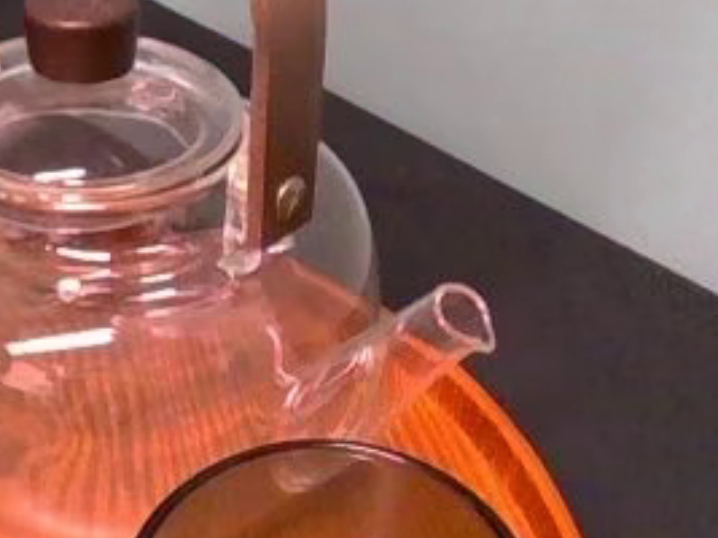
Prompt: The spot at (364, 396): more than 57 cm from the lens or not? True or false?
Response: false

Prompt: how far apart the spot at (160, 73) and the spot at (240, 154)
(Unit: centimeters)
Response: It's about 5.0 cm.

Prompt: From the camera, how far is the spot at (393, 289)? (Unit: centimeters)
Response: It's roughly 37.8 cm from the lens.

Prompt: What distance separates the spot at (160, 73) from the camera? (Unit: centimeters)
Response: 26.3 cm.

